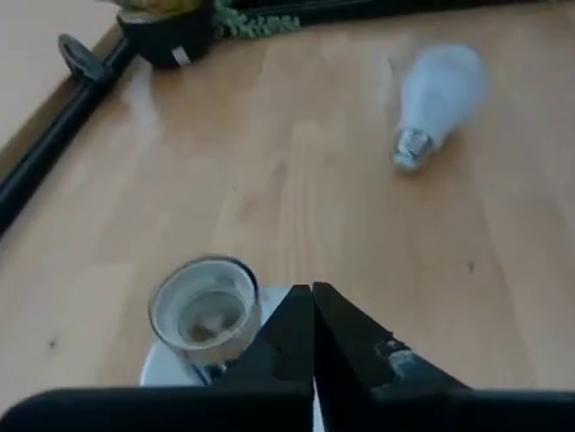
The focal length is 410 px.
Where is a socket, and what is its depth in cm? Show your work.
Pixel: (204, 305)
Edge pixels: (171, 348), (248, 271)
Span in the image = √((248 − 171)² + (348 − 271)²) = 109 px
Actual span ≈ 3.7 cm
Distance from the camera = focal length × actual span ÷ span in the image = 410 × 3.7 ÷ 109 = 13.9 cm
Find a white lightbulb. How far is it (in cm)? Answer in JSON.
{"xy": [439, 88], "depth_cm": 28.3}
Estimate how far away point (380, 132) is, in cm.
31.9
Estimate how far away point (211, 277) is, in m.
0.151
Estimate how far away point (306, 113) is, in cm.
35.1
